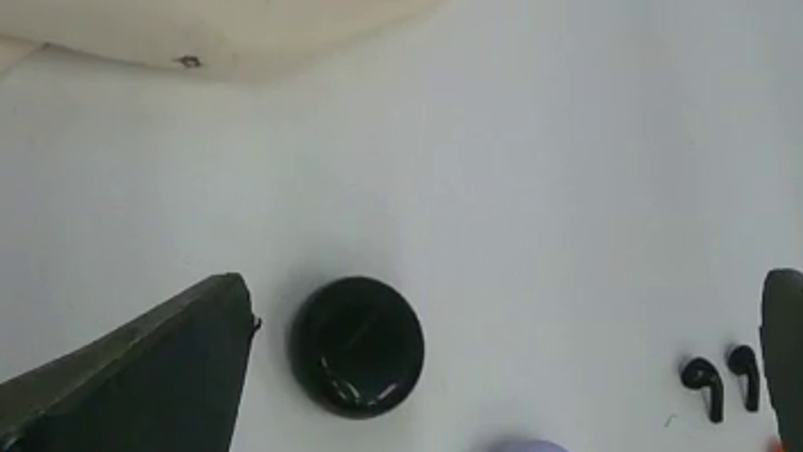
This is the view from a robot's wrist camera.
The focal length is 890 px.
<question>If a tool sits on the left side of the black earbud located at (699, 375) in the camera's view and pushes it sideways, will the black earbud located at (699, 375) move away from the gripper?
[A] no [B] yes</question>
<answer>B</answer>
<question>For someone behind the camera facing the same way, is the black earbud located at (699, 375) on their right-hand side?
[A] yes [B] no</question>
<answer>A</answer>
